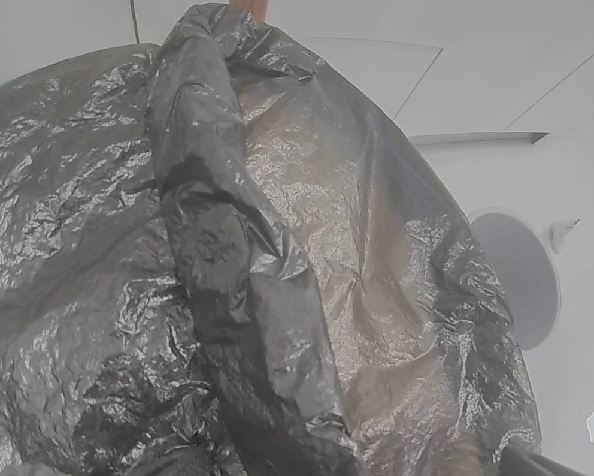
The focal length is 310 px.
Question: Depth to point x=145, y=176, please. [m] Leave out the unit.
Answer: 0.103

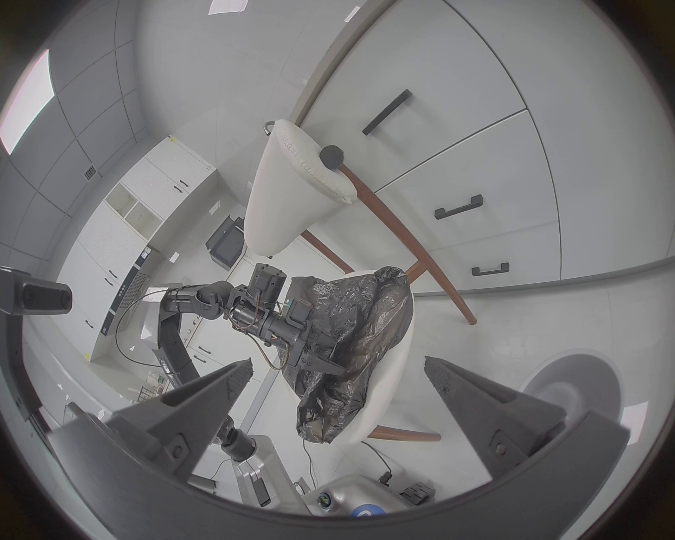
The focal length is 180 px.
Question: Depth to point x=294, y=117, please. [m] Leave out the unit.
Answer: 0.276

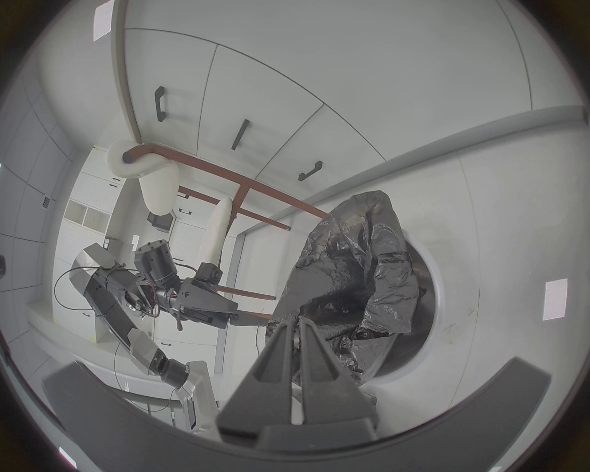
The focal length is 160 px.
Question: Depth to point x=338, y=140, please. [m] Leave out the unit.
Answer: 0.325

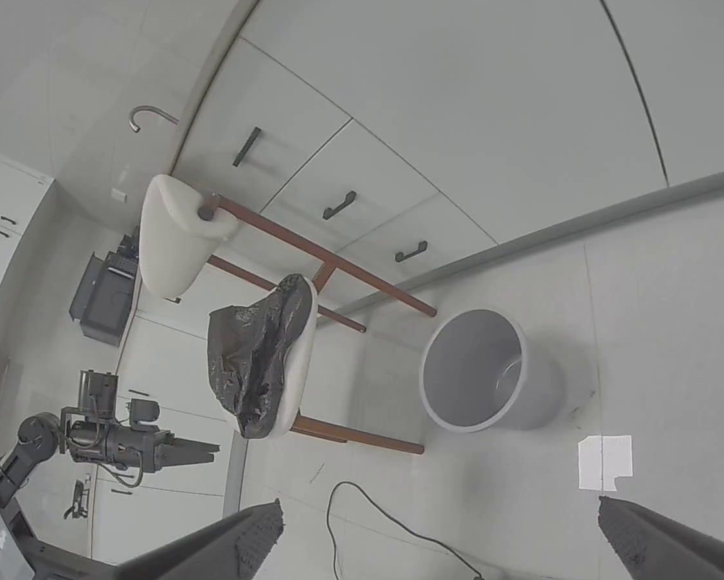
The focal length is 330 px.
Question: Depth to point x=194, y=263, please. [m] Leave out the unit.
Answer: 0.847

